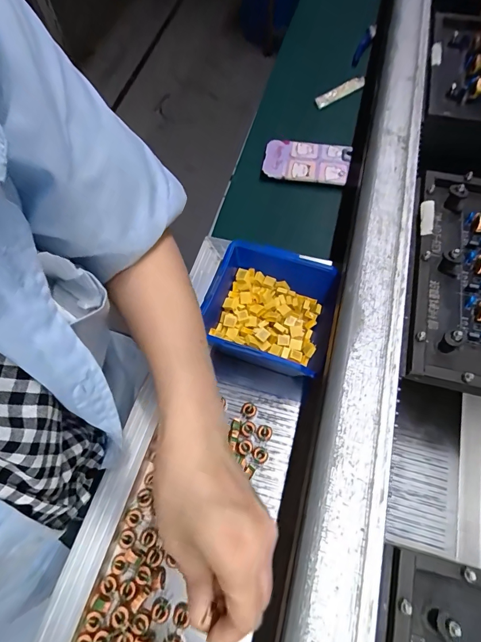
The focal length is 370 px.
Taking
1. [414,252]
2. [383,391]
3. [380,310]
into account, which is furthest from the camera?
[414,252]

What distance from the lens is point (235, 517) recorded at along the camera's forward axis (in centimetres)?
20.0

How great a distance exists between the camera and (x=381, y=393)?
0.270 m

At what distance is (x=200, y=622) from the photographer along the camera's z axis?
21.5 centimetres

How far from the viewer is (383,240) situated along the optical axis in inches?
13.14

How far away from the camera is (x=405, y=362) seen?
285 millimetres

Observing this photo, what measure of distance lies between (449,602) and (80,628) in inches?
11.10

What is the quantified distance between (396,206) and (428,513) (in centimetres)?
28.5

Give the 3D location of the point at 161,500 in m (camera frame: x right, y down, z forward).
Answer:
(-0.045, 0.103, 0.212)

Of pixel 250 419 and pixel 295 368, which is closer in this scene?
pixel 295 368

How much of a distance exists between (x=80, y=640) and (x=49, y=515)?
6.22 inches

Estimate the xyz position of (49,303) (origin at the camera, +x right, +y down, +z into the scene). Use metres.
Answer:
(-0.100, -0.009, 0.199)

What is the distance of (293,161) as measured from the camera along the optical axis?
1.786ft

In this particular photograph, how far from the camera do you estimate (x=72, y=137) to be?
21.1 centimetres

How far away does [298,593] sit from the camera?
215 mm

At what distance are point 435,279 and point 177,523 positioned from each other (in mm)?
282

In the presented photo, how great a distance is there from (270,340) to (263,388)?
5.1cm

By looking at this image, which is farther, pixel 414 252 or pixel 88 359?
pixel 414 252

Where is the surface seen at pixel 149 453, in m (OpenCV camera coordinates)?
(-0.089, 0.129, 0.365)

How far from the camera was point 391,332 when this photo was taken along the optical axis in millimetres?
293

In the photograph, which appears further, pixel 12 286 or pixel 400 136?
pixel 400 136

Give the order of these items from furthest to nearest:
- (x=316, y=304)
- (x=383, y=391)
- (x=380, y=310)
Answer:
(x=316, y=304), (x=380, y=310), (x=383, y=391)

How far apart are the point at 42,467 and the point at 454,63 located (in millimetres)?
657
